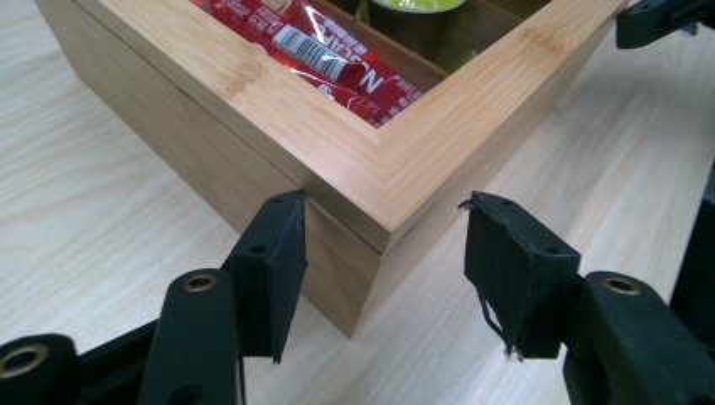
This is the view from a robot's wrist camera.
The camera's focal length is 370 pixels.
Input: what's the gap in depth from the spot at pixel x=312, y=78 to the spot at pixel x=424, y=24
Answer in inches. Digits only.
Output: 1.2
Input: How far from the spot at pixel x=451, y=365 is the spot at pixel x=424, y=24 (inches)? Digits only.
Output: 6.0
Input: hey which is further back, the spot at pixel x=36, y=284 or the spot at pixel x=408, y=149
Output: spot at pixel x=36, y=284
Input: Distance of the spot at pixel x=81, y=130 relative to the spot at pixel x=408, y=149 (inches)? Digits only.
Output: 7.7
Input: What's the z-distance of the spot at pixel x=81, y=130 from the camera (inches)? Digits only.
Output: 7.9
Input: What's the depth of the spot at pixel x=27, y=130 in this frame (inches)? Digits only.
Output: 7.7
